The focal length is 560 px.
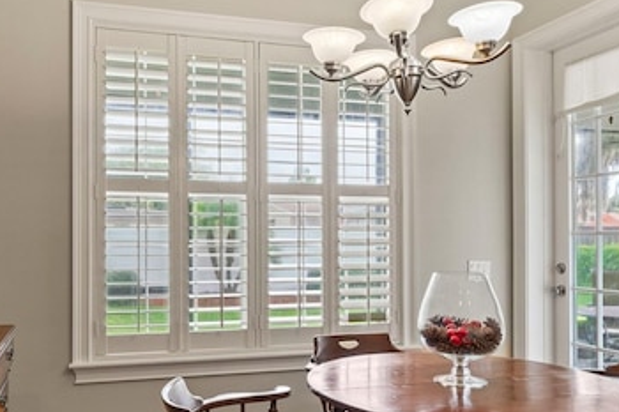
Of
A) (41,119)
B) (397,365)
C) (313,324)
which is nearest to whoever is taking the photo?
(397,365)

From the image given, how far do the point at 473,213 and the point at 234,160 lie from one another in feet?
5.36

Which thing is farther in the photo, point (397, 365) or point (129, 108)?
point (129, 108)

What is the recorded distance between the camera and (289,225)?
10.8ft

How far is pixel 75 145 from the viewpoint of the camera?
110 inches

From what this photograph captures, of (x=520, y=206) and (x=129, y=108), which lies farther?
(x=520, y=206)

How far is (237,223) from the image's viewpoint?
124 inches

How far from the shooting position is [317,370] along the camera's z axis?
214 cm

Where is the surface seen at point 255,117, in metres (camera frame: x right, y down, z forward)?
(-0.32, -0.50, 3.25)

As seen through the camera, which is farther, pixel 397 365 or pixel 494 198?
pixel 494 198

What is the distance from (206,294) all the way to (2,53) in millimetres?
1635

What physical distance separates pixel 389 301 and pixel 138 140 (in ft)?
5.85

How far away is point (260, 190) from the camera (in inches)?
127

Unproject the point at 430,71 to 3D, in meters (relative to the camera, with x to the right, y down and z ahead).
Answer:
(0.45, -0.51, 2.31)

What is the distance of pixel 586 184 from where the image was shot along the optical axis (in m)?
3.64

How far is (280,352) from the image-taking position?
317cm

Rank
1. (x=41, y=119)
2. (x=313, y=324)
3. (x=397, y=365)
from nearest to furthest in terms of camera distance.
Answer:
1. (x=397, y=365)
2. (x=41, y=119)
3. (x=313, y=324)

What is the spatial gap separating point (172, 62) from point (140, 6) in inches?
13.2

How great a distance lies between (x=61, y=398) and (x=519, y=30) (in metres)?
3.59

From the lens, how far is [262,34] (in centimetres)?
328

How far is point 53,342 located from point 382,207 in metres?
2.08

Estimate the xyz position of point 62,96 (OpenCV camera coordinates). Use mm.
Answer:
(-1288, -572, 2814)

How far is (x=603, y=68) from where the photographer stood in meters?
3.56
